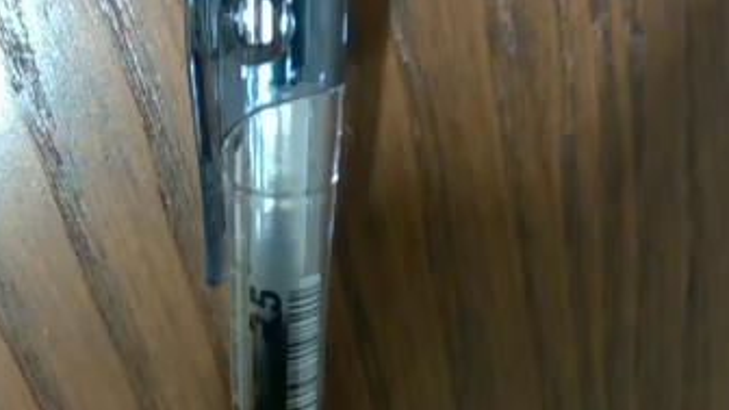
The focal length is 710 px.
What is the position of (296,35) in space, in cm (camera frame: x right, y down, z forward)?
(-0.7, -1.6, 6.6)

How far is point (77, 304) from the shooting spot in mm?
79

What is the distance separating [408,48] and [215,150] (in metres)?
0.022

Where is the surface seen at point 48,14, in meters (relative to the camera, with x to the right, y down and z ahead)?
(-0.031, -0.019, 0.066)

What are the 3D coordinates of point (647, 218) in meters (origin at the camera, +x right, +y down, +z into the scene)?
(0.031, 0.002, 0.082)

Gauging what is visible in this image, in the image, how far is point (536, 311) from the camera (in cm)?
8.5

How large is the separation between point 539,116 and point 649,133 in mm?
12

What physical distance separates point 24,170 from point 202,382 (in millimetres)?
33

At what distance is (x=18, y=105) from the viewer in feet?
0.227

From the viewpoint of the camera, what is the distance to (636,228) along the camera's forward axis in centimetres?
8.2

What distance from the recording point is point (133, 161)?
7.3cm

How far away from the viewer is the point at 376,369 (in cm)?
8.6

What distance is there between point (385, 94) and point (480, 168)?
13 millimetres

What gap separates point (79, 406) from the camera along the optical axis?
0.278 ft

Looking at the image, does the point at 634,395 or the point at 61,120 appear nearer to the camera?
the point at 61,120

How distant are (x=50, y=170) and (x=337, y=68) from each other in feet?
0.106

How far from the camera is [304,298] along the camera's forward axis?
75 millimetres

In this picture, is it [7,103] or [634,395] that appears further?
[634,395]

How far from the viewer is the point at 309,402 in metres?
0.079
